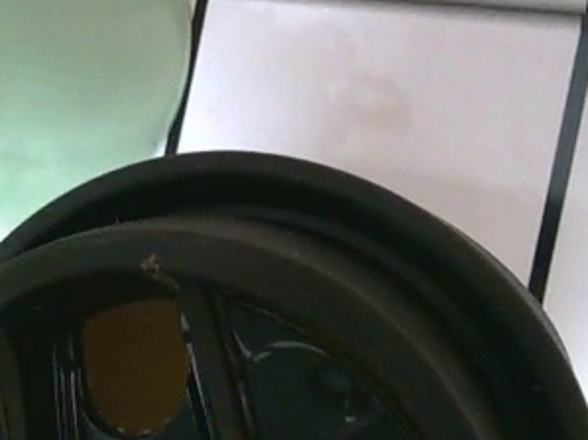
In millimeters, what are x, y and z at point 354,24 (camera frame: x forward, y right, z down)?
(201, 15, -50)

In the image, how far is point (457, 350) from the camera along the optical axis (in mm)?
78

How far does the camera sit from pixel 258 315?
76 mm

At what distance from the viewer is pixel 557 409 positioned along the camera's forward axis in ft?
0.256

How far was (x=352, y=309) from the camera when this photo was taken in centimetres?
7.2

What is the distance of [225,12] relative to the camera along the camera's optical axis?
0.212m

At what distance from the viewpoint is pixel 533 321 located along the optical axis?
0.258 feet

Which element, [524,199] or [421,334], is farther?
[524,199]

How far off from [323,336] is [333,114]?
13.3 cm

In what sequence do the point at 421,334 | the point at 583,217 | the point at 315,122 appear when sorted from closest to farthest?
the point at 421,334, the point at 583,217, the point at 315,122

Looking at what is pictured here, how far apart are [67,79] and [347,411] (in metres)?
0.117

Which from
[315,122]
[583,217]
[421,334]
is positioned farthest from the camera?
[315,122]

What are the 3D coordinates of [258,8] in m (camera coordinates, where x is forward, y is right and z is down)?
(0.209, -0.010, -0.057)

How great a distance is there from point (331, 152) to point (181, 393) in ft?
0.417

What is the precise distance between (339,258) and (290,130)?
0.425 ft

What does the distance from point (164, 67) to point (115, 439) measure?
13.4 cm

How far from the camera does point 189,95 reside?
21.5cm

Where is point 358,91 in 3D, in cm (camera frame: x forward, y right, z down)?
(19.9, 1.6, -3.3)

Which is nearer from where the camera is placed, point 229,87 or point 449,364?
point 449,364

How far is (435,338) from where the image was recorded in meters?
0.076

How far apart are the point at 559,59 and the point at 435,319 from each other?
0.410 ft

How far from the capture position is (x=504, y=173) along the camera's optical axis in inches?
7.38

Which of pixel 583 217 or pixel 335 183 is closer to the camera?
pixel 335 183
